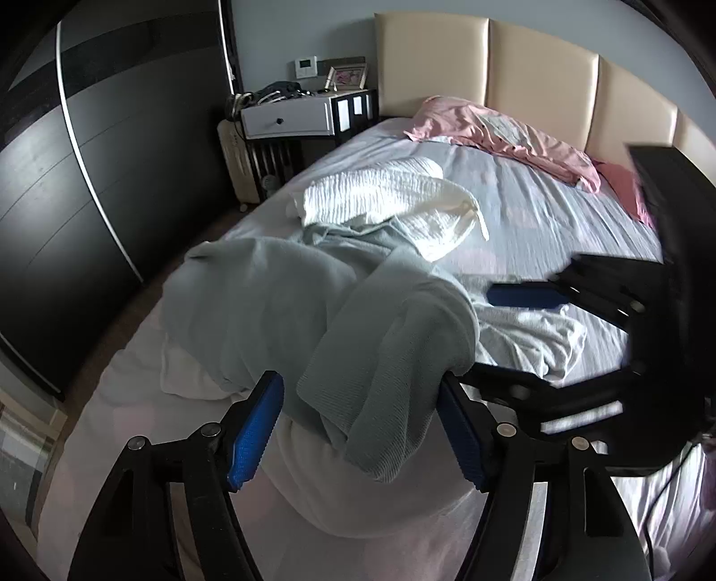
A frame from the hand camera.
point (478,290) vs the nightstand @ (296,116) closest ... point (478,290)
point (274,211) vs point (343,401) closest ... point (343,401)
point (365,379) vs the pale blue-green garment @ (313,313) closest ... point (365,379)
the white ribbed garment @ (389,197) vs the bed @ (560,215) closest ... the white ribbed garment
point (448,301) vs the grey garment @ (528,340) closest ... point (448,301)
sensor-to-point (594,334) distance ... 23.3 cm
